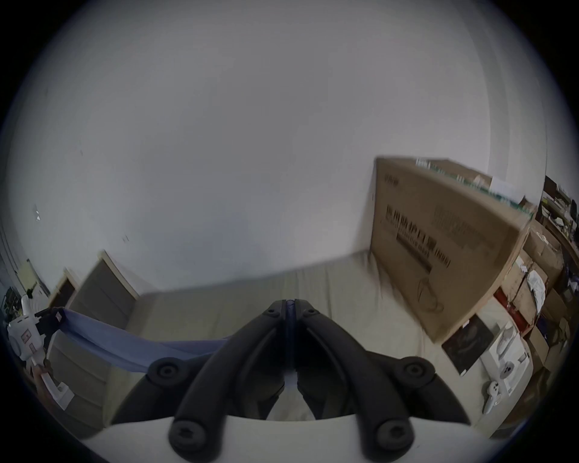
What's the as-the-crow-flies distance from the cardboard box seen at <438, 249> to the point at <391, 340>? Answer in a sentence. distance from the cardboard box seen at <438, 249> to the point at <391, 340> is roughly 13.1 inches
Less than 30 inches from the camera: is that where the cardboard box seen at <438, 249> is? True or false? True.
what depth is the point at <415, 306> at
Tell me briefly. The depth of the point at <415, 306> is 19.6 inches.
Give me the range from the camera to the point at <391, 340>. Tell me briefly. The point at <391, 340> is at a depth of 17.1 inches.
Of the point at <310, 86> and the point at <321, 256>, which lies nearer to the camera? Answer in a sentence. Looking at the point at <310, 86> and the point at <321, 256>, the camera sits closer to the point at <310, 86>.
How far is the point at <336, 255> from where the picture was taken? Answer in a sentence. Relative to the camera, the point at <336, 255> sits at a depth of 33.3 inches.
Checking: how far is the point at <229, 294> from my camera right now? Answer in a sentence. The estimated depth of the point at <229, 294> from the camera is 28.3 inches.
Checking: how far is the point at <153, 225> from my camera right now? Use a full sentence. The distance between the camera and the point at <153, 225> comes out to 23.7 inches.
